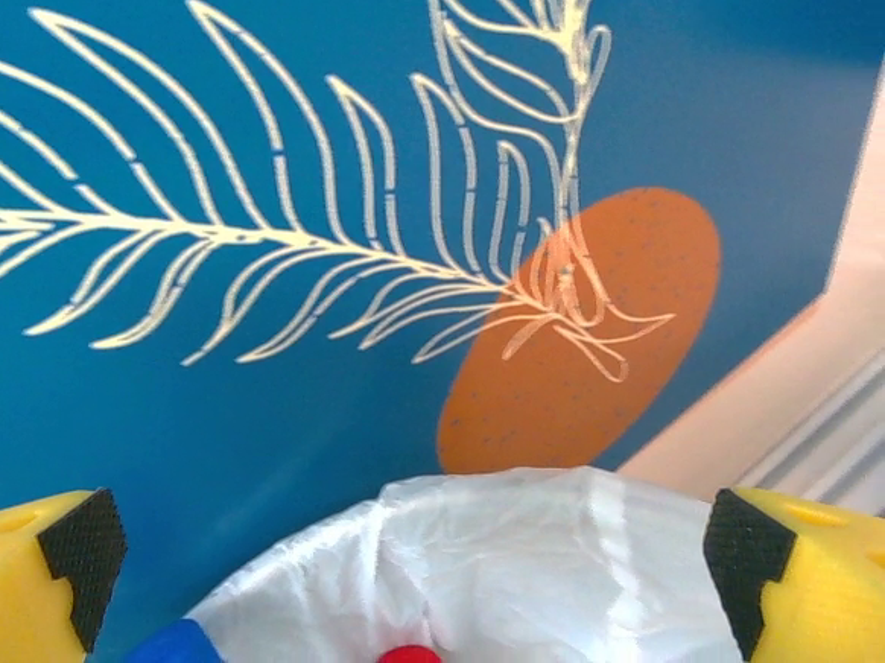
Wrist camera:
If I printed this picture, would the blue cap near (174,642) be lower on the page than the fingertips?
yes
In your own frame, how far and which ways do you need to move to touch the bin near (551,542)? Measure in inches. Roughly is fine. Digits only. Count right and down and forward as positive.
2, 3, 3
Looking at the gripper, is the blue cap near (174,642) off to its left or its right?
left
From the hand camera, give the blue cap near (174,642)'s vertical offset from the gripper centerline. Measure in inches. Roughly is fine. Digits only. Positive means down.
4
